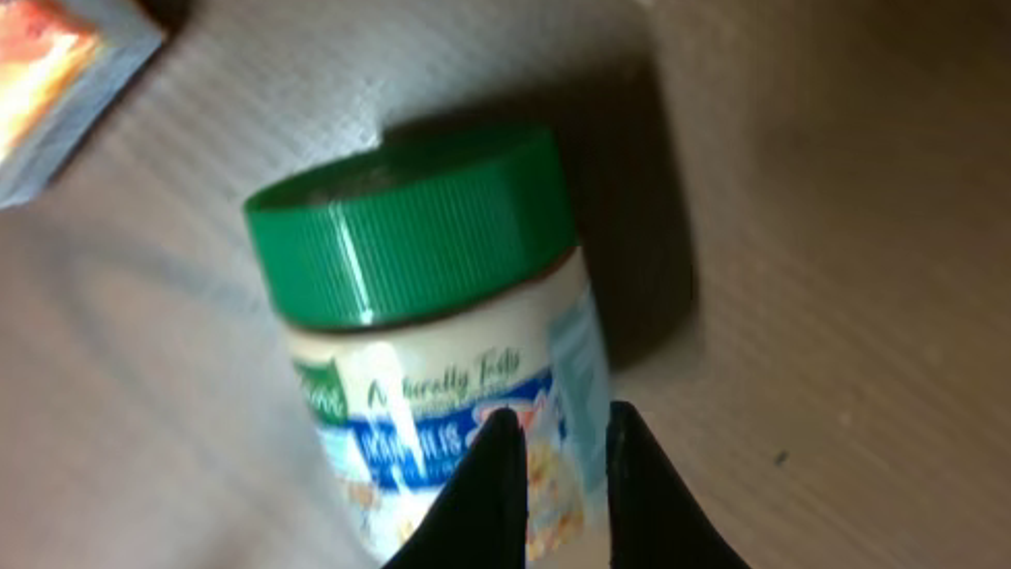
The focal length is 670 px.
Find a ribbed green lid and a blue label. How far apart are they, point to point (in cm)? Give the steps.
Ribbed green lid: at (400, 232), depth ~ 12.6 cm
Blue label: at (408, 460), depth ~ 13.5 cm
Offset across the image ~ 4.6 cm
Depth offset = 13.5 - 12.6 = 0.9 cm
Distance = sqrt(offset across the image**2 + depth offset**2) = sqrt(4.6**2 + 0.9**2) = 4.7 cm
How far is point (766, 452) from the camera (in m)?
0.188
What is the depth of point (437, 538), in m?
0.060
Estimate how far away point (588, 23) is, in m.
0.161
